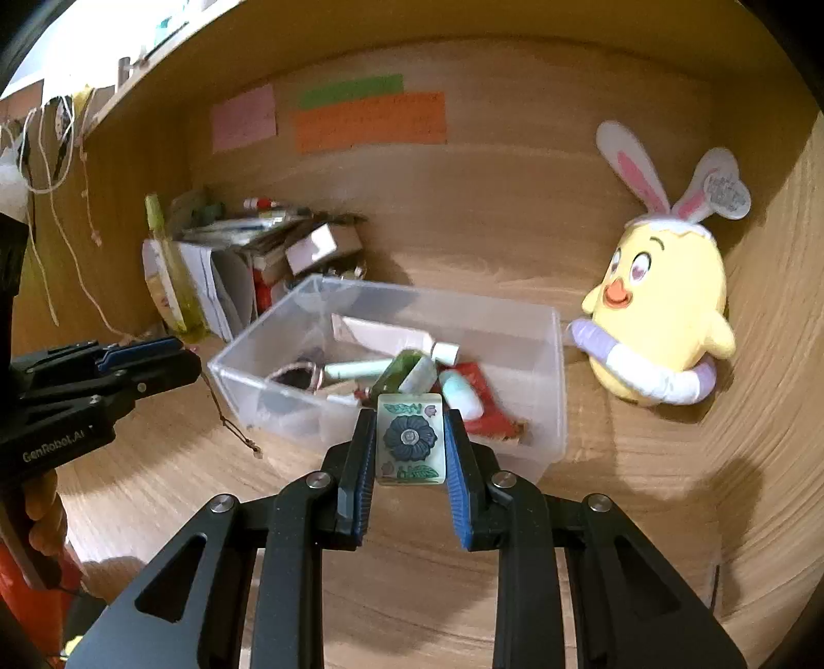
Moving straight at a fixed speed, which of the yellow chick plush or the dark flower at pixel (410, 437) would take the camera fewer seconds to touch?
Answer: The dark flower
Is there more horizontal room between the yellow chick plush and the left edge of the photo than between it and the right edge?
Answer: Yes
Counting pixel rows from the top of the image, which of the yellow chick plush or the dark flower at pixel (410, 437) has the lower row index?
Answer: The yellow chick plush
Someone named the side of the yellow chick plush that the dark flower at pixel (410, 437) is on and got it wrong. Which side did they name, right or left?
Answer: Right
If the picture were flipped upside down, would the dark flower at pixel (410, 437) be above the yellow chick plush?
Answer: Yes
